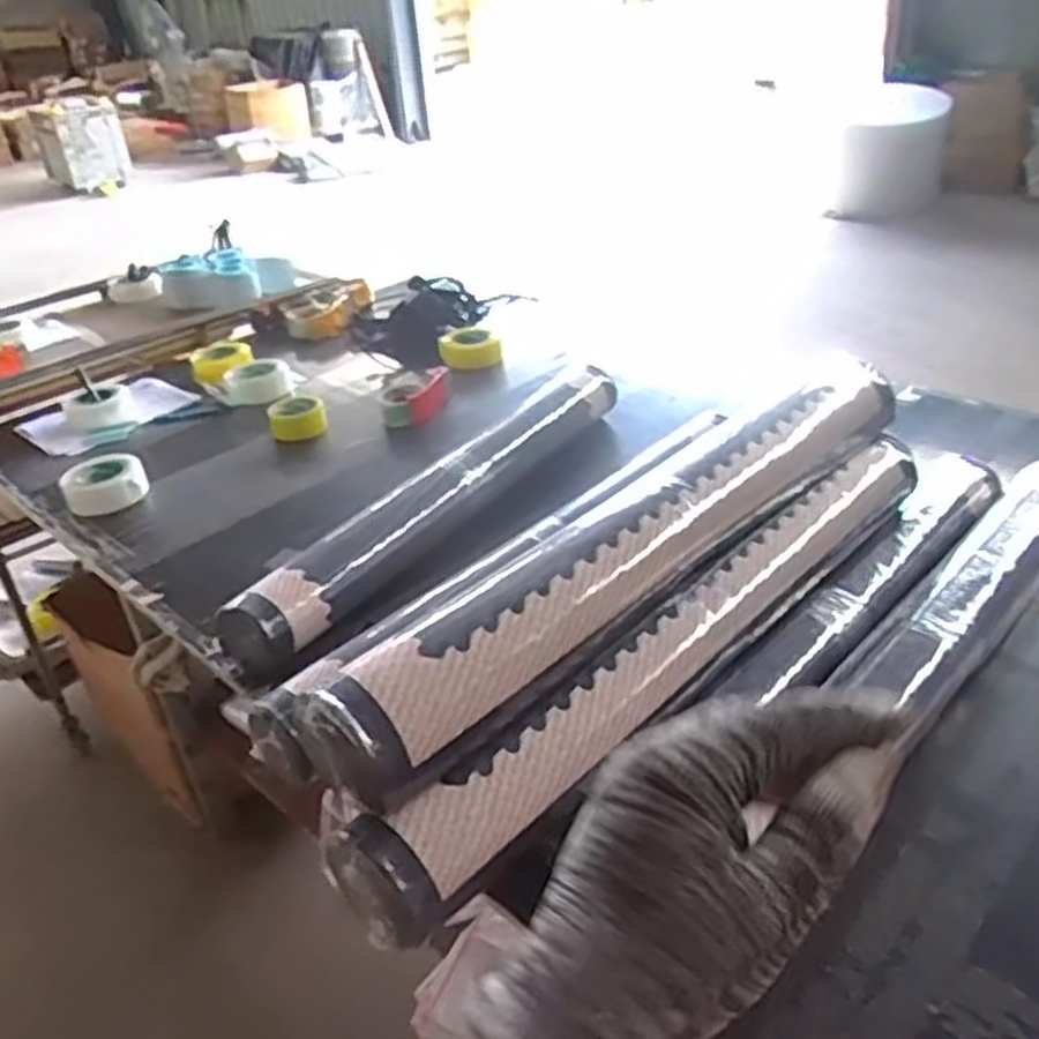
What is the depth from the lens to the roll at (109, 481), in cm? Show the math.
Edges: (63, 499), (145, 469)
Physical size across the view ~ 14.6 cm
Size in the image = sqrt((145 - 63)**2 + (499 - 469)**2) = 87 px
Focal length ~ 910 px
Distance from the camera = focal length * physical size / size in the image = 910 * 14.6 / 87 = 152.7 cm
